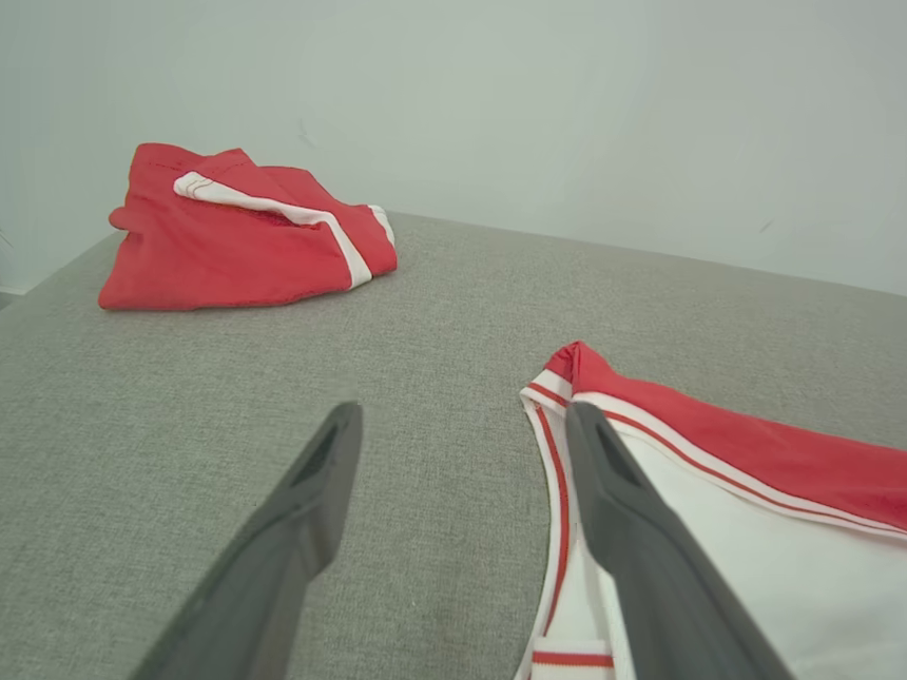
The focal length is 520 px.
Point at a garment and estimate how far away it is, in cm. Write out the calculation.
Location: (245, 238)
Endpoints: (113, 225), (392, 232)
Span in the image = √((392 - 113)² + (232 - 225)²) = 279 px
Real span ≈ 17.5 cm
Depth = focal length × real span / span in the image = 520 × 17.5 / 279 = 32.6 cm
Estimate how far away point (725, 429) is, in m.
0.236
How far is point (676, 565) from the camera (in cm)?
6.9
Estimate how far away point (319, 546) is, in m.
0.082
